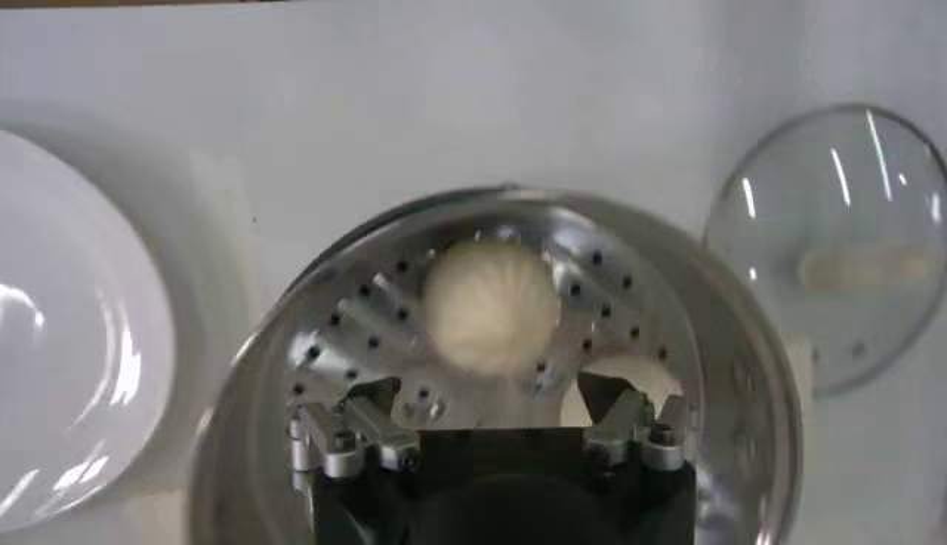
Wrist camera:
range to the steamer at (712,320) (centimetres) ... 27.5
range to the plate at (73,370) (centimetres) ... 37.3
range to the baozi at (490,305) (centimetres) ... 24.0
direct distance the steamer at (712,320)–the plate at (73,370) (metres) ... 0.456
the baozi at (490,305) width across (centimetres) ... 7.2
